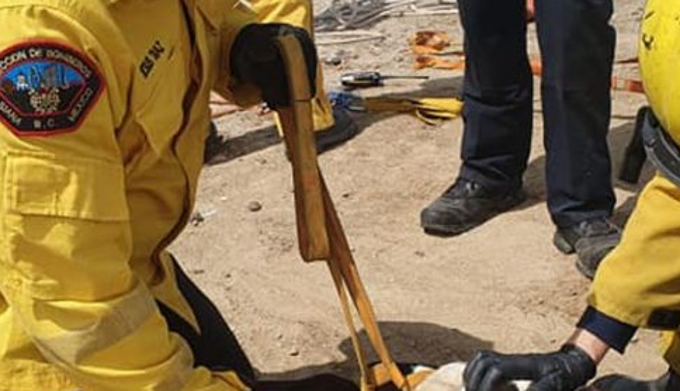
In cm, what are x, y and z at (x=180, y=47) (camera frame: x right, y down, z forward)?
(-32, -30, 271)

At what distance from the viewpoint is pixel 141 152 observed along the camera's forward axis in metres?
2.67

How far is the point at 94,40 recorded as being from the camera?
93.5 inches

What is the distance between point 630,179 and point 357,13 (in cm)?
382

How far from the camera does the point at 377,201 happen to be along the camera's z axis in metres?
4.99

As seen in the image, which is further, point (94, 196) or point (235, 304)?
point (235, 304)

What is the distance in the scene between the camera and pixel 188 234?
480 cm

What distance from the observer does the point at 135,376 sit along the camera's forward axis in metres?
2.50

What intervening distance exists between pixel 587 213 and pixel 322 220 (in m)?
1.50

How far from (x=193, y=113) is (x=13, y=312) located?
60 cm

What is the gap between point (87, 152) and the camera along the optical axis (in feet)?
7.80

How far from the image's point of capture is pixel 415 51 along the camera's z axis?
24.1ft

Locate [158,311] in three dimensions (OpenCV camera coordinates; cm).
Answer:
(-36, 23, 257)

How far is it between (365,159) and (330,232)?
2270mm

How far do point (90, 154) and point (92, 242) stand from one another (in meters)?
0.16

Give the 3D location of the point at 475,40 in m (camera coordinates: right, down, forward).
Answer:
(0.47, -0.54, 4.58)

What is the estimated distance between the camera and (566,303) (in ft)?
13.3

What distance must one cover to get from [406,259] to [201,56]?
69.1 inches

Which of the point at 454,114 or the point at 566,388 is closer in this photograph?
the point at 566,388

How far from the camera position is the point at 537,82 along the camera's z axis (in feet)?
21.4

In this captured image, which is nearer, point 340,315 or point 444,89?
point 340,315

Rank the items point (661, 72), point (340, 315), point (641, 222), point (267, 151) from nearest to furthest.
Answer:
1. point (661, 72)
2. point (641, 222)
3. point (340, 315)
4. point (267, 151)

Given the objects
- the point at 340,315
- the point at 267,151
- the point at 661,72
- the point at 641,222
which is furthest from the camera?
the point at 267,151
